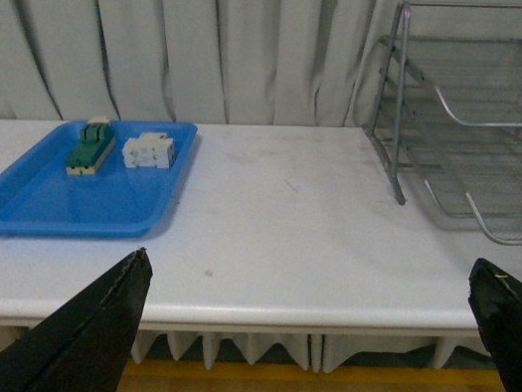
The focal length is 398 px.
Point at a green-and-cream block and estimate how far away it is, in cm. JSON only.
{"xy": [89, 147], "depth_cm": 66.0}
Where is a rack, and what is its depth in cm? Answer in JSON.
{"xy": [447, 106], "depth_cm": 46.0}
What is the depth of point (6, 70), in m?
0.741
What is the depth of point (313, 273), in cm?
46.3
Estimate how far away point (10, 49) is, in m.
0.716
